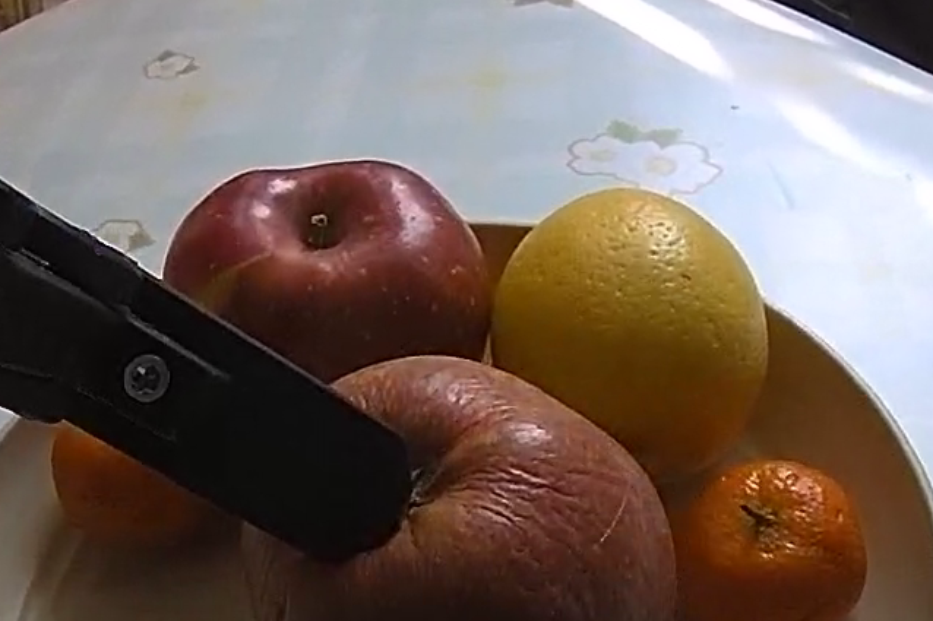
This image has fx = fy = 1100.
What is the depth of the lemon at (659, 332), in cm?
21.5
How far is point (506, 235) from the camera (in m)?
0.253
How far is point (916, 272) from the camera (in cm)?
27.6
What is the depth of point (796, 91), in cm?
34.6
